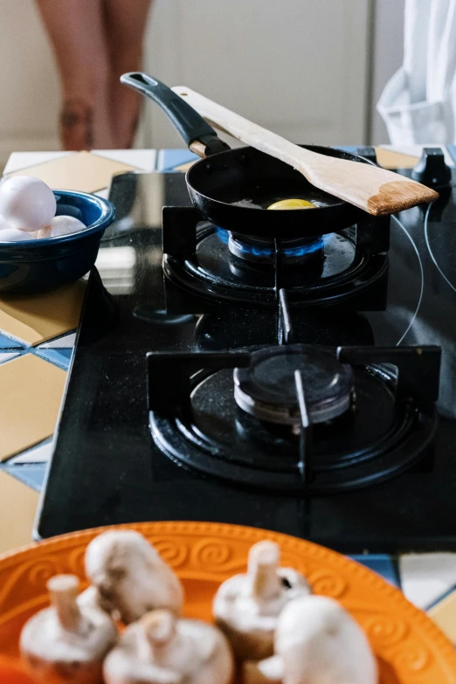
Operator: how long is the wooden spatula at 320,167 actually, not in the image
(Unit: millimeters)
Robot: about 241 mm
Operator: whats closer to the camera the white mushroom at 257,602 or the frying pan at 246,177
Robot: the white mushroom
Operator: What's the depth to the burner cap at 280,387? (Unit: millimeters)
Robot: about 870 mm
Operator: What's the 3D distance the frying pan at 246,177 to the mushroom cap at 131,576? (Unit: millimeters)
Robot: about 652 mm
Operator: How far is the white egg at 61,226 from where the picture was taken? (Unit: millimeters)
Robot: about 1116 mm
